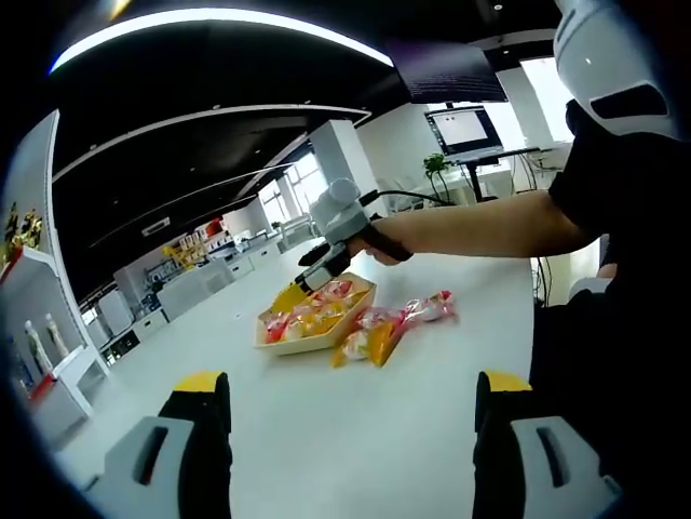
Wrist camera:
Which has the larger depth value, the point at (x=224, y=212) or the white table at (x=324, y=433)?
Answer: point at (x=224, y=212)
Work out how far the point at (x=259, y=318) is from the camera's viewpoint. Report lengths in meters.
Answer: 0.38
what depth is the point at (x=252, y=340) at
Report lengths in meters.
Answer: 0.38
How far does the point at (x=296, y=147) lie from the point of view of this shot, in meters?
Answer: 4.81
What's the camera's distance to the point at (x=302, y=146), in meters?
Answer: 4.98
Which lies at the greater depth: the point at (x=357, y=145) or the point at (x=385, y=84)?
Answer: point at (x=357, y=145)
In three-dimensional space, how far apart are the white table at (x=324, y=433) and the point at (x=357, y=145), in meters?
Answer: 4.85
